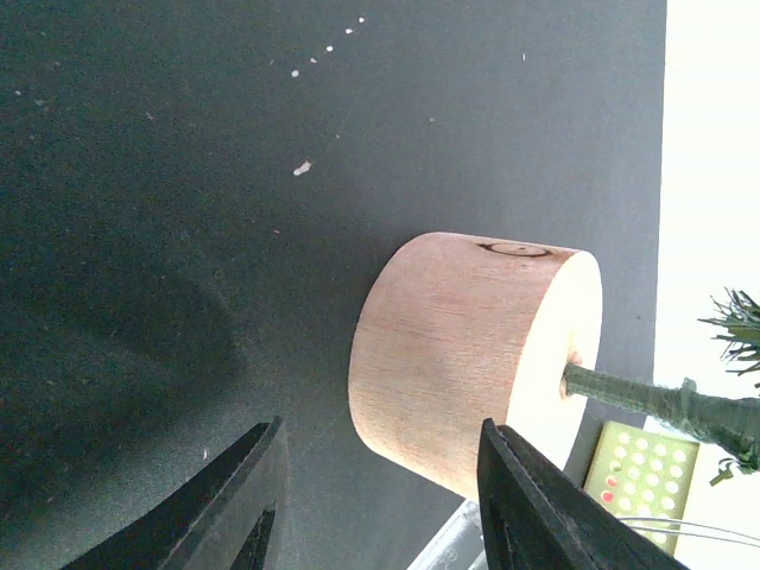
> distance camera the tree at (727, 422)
approx. 112 mm
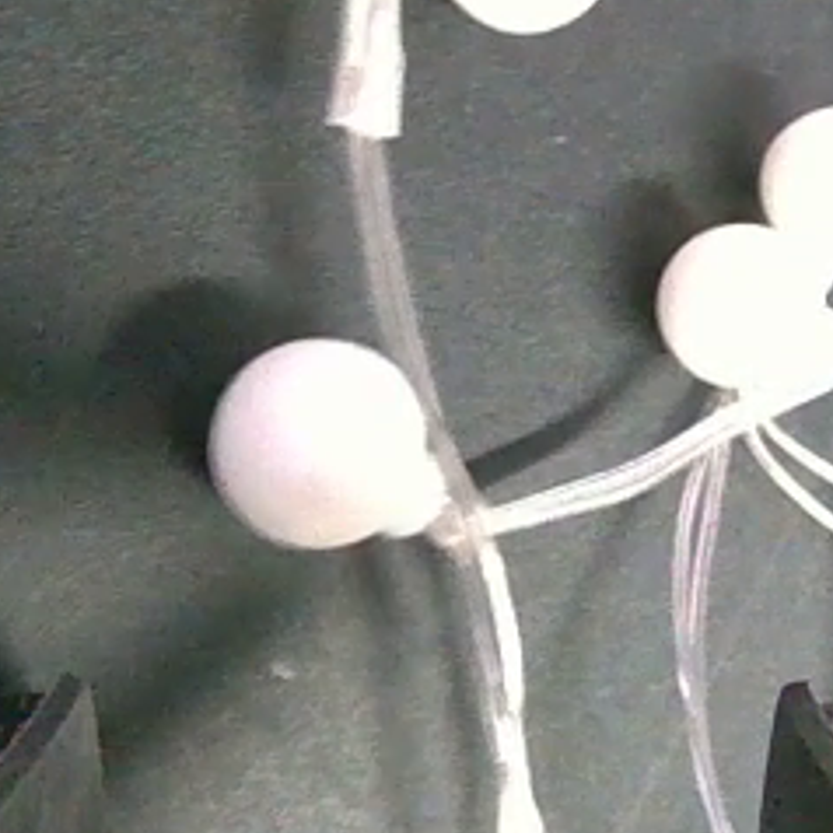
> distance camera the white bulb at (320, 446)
approx. 100 mm
